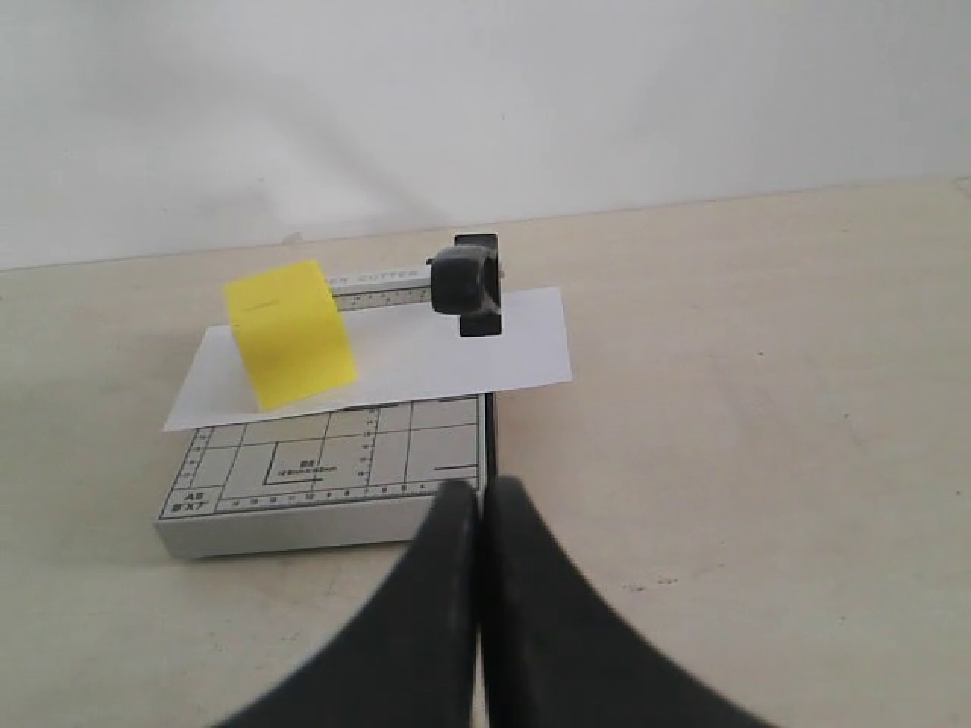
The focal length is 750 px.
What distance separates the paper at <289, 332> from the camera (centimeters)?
43.9
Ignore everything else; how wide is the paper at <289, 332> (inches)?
2.4
